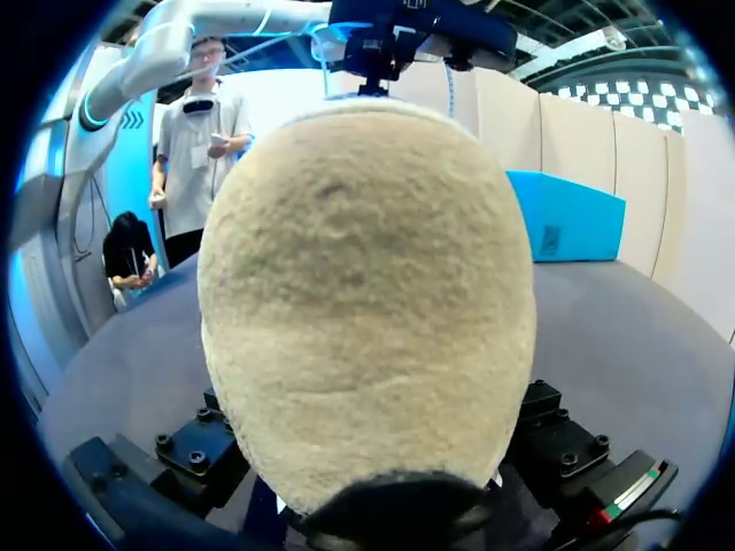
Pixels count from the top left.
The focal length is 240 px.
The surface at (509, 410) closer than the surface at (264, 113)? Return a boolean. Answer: True
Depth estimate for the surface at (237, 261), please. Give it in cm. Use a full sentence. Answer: The surface at (237, 261) has a depth from the camera of 4.5 cm.
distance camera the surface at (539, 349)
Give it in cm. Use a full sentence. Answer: The z-distance from the camera to the surface at (539, 349) is 15.6 cm.
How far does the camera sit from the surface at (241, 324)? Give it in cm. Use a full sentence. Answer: Measured from the camera, the surface at (241, 324) is 4.5 cm away.
